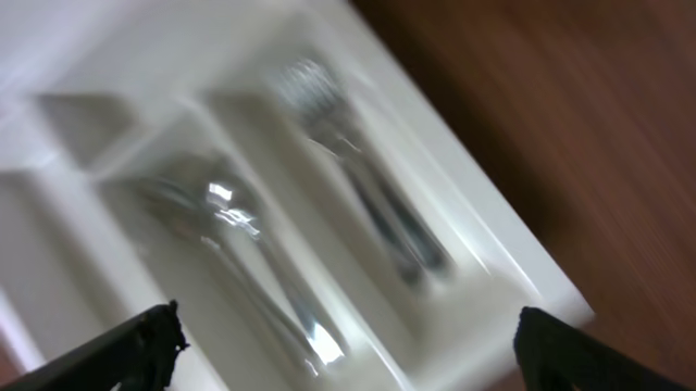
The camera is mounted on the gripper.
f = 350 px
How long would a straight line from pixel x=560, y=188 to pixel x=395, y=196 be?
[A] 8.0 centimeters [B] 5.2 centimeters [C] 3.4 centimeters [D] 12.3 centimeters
[D]
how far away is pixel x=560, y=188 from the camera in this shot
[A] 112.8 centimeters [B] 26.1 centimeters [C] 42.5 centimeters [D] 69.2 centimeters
[B]
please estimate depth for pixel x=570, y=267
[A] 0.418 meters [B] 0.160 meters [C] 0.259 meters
[C]
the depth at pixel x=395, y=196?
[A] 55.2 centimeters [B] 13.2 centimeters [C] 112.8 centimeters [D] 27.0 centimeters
[D]
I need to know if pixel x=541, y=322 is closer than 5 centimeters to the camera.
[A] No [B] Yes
[A]
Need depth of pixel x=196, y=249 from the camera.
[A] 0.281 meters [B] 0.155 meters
[A]
